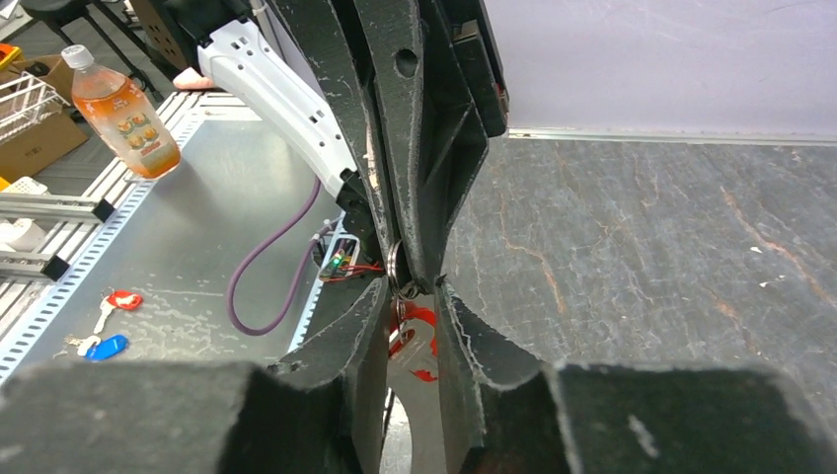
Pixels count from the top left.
Q: If the robot must leave behind whichever item appears nearer the bottom of the photo, which of the orange bottle at (112, 103) or the blue tag at (112, 346) does it take?
A: the orange bottle
Q: Turning the camera which way, right or left, would fail to move the blue tag at (112, 346) toward the centre of the frame?
A: right
Q: Seen through the front of a slide of this image, which side holds the orange bottle at (112, 103), left or right?
A: left
Q: Does a band rising from the image's bottom edge touch the red tag at (126, 300) before it touches the orange bottle at (112, 103)?
A: yes
